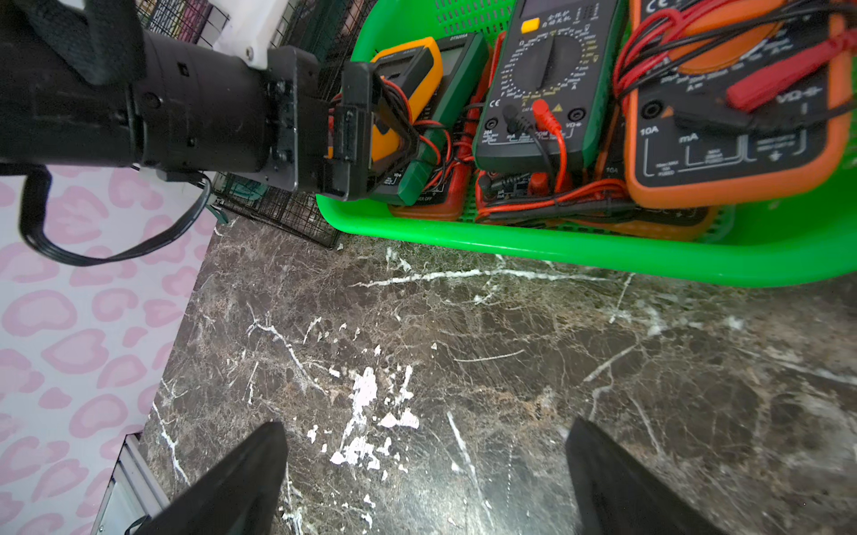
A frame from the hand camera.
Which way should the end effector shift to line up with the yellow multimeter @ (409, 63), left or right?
left
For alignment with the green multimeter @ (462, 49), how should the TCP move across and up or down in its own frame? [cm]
right 3.3 centimetres, then up 13.4 centimetres
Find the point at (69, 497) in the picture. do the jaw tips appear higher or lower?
higher
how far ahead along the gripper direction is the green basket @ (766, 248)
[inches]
2.3 inches
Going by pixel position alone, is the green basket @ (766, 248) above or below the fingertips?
above
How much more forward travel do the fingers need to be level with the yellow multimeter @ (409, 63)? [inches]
9.1 inches
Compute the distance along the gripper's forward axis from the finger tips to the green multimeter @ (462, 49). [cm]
27.8 centimetres
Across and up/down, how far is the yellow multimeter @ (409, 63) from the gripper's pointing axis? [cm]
left 1.5 centimetres, then up 11.8 centimetres
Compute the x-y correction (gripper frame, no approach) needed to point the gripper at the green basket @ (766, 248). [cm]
right 14.8 centimetres, then up 3.7 centimetres
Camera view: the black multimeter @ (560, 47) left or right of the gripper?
right
